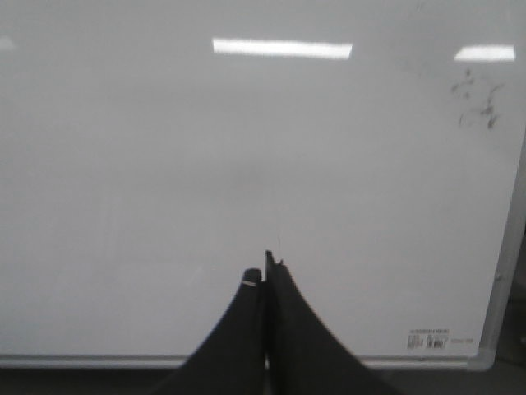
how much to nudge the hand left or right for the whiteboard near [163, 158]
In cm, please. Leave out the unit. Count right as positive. -10.0
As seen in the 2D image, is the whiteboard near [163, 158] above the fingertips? yes
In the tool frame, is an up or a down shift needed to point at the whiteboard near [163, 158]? down
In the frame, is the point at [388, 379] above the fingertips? no
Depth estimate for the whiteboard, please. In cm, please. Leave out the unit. 39.5
